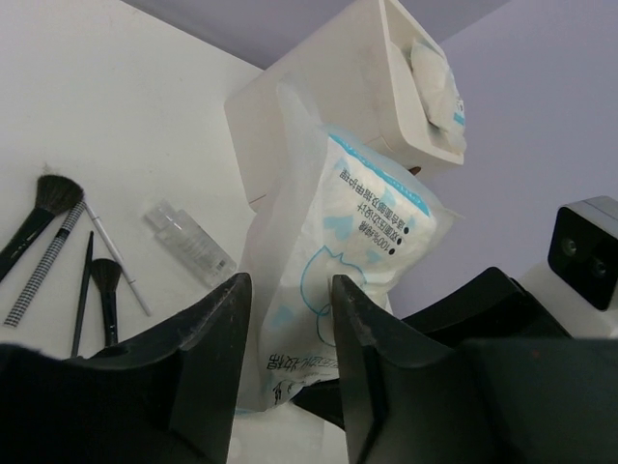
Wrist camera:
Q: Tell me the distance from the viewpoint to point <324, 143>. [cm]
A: 14.7 cm
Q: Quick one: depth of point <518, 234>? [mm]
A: 716 mm
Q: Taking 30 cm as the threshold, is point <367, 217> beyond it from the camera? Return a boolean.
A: false
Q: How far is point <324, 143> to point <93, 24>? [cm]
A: 45.5 cm
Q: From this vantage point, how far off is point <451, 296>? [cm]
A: 19.7 cm
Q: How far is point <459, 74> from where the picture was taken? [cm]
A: 78.1 cm
